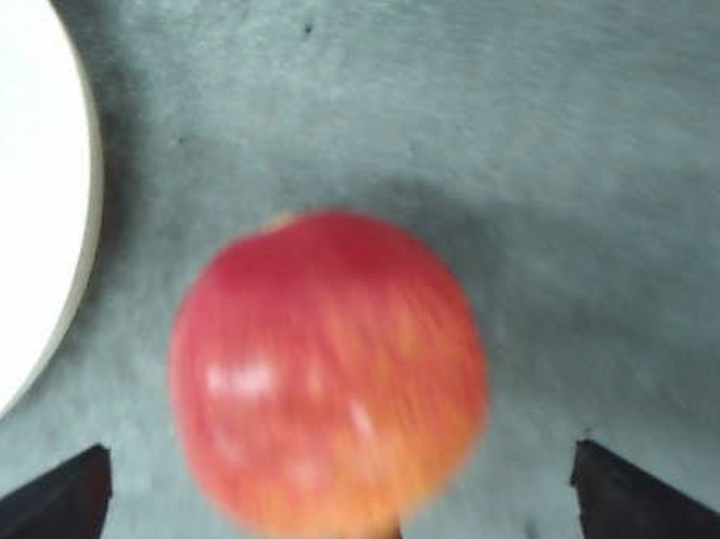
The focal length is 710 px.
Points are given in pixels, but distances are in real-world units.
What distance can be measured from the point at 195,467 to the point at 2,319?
0.441 feet

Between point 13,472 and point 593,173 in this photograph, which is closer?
point 593,173

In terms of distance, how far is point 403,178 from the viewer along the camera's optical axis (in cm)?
21.8

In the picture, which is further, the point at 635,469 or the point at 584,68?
the point at 584,68

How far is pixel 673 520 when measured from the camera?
95 mm

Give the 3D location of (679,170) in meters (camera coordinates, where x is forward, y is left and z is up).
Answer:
(0.197, -0.087, 0.027)

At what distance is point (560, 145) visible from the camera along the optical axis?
8.13 inches

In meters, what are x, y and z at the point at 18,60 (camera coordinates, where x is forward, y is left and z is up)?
(0.262, 0.125, 0.077)

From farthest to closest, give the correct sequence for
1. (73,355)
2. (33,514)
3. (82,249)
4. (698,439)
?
(73,355), (82,249), (698,439), (33,514)

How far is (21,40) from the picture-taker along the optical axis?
26.0cm

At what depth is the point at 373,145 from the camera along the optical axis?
222mm

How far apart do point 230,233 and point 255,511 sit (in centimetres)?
10.9

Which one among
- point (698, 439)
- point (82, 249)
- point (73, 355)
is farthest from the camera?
point (73, 355)

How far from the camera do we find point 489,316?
206 millimetres

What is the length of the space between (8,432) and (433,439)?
175 millimetres

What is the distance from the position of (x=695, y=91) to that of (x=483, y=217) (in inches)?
2.56

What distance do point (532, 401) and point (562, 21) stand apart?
11.0 centimetres

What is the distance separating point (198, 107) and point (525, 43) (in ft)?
0.35

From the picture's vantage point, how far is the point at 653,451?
0.19 meters

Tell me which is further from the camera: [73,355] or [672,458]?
[73,355]

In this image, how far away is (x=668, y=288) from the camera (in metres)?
0.19

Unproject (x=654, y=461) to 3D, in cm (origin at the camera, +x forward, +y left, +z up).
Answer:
(19.0, -7.8, -5.1)

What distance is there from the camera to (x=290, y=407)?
0.14 meters
